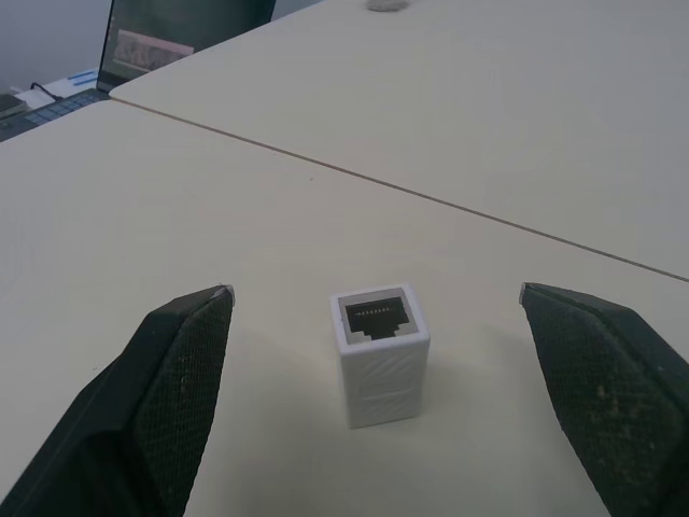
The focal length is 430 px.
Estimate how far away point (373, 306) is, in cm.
10.3
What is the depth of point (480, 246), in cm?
16.7
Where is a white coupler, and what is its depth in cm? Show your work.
Position in the image: (379, 352)
Edges: (340, 362), (428, 348)
Size in the image = √((428 - 340)² + (362 - 348)²) = 89 px
Physical size ≈ 2.0 cm
Depth = focal length × physical size / size in the image = 430 × 2.0 / 89 = 9.7 cm
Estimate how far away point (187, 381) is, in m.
0.072
